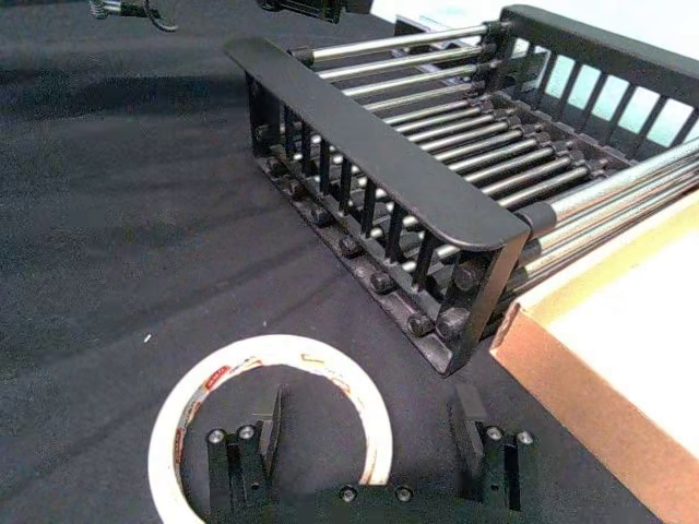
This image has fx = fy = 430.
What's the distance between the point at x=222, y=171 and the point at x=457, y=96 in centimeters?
roughly 22.9cm
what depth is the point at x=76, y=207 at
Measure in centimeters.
roughly 27.4cm
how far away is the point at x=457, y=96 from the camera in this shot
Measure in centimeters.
roughly 40.0cm
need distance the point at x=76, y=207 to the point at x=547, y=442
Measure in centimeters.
roughly 29.8cm
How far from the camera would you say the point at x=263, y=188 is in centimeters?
roughly 30.3cm
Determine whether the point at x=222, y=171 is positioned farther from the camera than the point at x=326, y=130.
yes
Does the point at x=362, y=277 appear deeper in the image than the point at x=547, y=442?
yes
